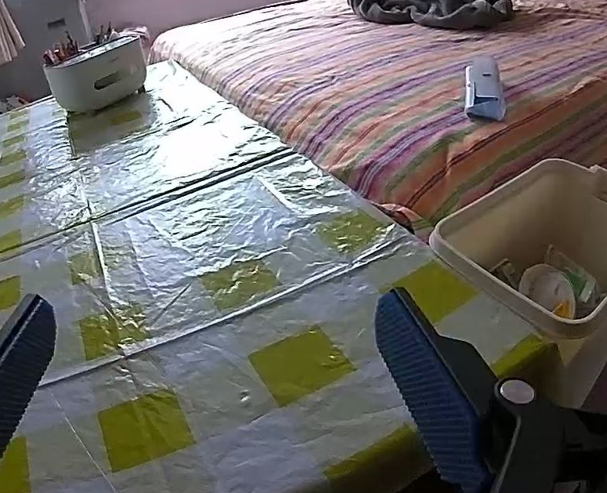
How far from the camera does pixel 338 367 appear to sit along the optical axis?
0.316 metres

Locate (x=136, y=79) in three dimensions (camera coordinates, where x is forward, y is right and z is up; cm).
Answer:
(90.5, -34.0, 34.2)

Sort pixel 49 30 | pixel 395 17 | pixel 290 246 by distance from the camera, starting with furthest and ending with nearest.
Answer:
pixel 49 30 → pixel 395 17 → pixel 290 246

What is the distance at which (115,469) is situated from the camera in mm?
260

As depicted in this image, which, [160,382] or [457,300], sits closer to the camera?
[160,382]

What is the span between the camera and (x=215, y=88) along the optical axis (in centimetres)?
98.9

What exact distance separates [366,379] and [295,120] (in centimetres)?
49.6

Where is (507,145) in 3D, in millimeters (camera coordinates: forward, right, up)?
(548, 255, 113)

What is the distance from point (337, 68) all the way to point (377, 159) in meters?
0.358

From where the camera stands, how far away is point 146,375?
0.325 m

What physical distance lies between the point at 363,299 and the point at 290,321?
2.25 inches

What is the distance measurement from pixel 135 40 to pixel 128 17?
1924 mm

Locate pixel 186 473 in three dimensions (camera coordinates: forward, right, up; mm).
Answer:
(258, -62, -137)

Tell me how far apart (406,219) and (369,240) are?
0.087 metres

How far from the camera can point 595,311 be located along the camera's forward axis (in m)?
0.297

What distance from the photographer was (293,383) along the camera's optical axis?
310 mm

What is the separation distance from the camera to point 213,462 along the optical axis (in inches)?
10.37

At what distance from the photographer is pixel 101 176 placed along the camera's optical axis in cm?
62.0

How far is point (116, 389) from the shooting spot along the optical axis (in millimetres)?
314

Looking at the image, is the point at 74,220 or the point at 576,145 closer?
the point at 74,220

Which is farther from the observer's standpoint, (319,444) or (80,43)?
(80,43)

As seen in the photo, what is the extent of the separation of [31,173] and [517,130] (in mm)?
712

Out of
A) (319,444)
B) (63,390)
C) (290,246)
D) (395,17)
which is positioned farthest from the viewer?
(395,17)
